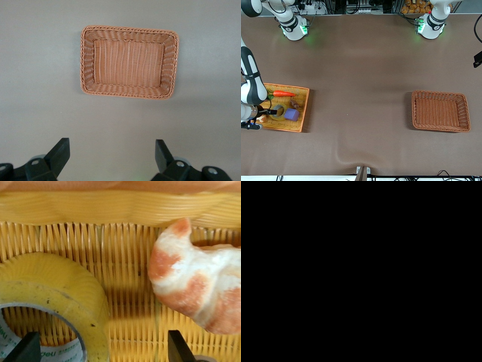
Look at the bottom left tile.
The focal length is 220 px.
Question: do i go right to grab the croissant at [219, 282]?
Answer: yes

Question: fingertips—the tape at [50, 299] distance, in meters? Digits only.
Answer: 0.054

